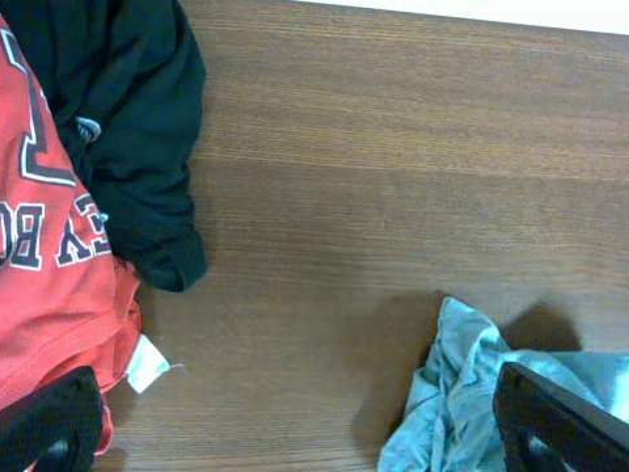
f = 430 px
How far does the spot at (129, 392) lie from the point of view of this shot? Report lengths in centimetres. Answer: 33.5
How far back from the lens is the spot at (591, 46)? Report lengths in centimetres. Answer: 42.3
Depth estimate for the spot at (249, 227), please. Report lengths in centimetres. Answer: 35.9
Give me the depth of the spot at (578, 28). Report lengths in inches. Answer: 16.5
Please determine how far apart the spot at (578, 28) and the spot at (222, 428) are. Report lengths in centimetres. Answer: 49.7
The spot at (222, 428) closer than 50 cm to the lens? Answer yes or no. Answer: Yes
